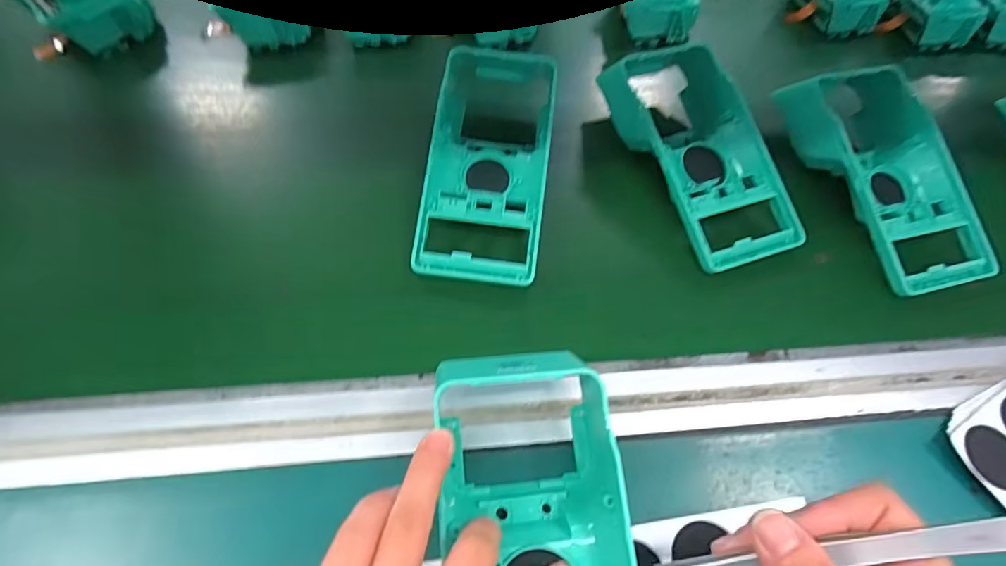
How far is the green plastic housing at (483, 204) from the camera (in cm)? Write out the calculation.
Opposite edges: (498, 49), (471, 280)
Actual size ≈ 16.3 cm
Size in the image = √((498 − 471)² + (280 − 49)²) = 233 px
Focal length ≈ 510 px
Depth = focal length × actual size ÷ size in the image = 510 × 16.3 ÷ 233 = 35.7 cm
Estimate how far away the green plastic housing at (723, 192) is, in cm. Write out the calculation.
Opposite edges: (649, 50), (754, 261)
Actual size ≈ 17.1 cm
Size in the image = √((754 − 649)² + (261 − 50)²) = 236 px
Depth = focal length × actual size ÷ size in the image = 510 × 17.1 ÷ 236 = 37.0 cm
